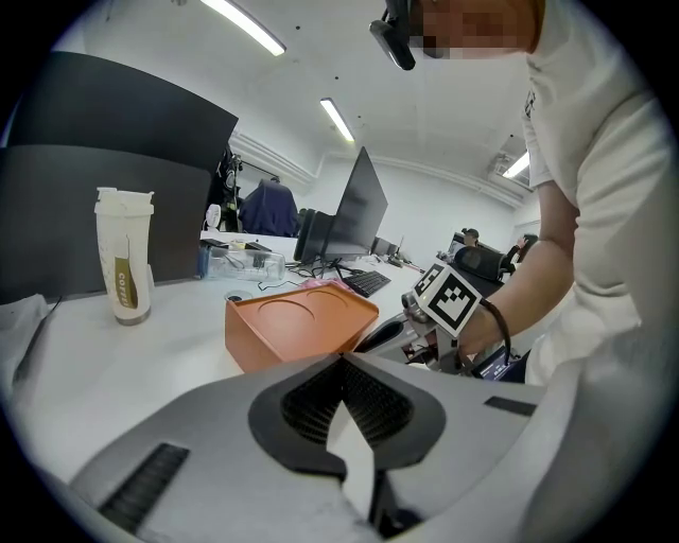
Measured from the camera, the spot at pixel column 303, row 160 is 357.8 cm away.
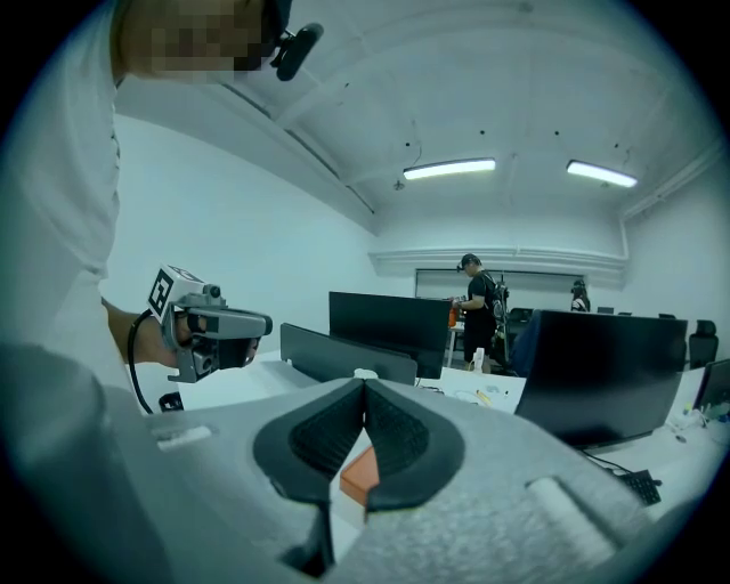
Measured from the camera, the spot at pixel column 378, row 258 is 383.2 cm away.
